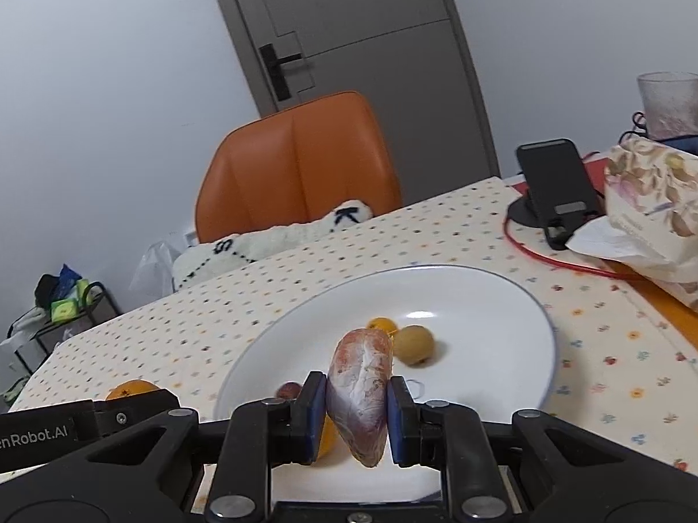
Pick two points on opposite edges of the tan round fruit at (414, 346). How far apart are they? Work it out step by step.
Real span ≈ 2.5 cm
Endpoints: (406, 326), (420, 362)
Span in the image = √((420 − 406)² + (362 − 326)²) = 39 px
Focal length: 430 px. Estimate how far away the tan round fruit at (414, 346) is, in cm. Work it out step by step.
Depth = focal length × real span / span in the image = 430 × 2.5 / 39 = 27.6 cm
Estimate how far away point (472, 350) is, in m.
0.266
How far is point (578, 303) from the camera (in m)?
0.281
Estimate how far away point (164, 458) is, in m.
0.068
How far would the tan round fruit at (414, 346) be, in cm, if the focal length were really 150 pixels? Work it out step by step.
Depth = focal length × real span / span in the image = 150 × 2.5 / 39 = 9.6 cm
